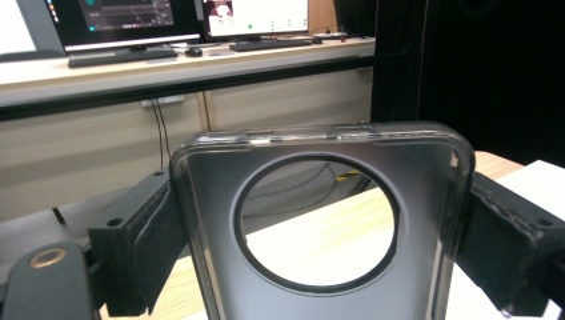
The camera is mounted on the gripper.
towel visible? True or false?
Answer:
false
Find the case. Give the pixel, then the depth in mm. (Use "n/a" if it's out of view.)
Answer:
(427, 220), 78 millimeters
